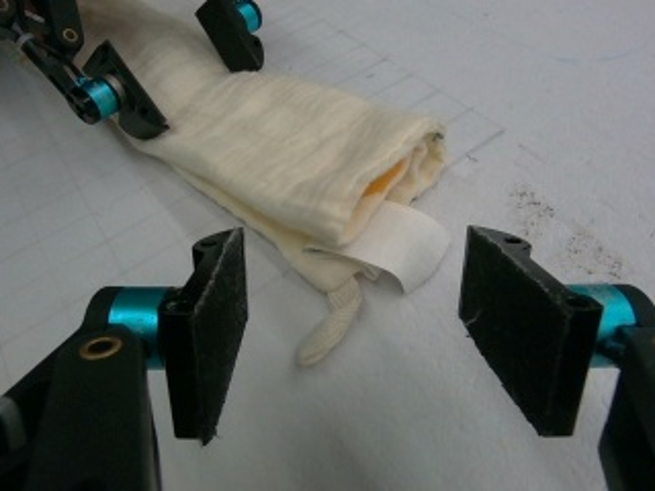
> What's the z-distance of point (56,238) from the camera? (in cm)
18.0 centimetres
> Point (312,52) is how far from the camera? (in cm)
24.8 centimetres
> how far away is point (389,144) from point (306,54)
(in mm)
118 millimetres
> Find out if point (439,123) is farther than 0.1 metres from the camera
Yes
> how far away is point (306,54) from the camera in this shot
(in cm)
24.7 centimetres
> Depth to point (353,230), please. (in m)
0.152 metres
